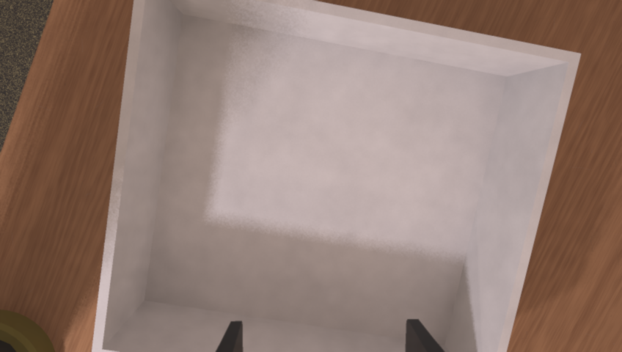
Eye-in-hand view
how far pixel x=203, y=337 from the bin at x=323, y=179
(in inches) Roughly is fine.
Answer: approximately 6 in
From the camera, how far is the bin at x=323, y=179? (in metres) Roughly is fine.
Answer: approximately 0.32 m
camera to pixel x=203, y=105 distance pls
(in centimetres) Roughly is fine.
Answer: approximately 31 cm
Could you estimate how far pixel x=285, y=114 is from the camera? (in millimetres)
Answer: approximately 308 mm
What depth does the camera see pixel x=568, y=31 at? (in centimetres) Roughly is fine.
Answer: approximately 31 cm
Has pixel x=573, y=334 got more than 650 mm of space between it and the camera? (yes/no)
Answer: no
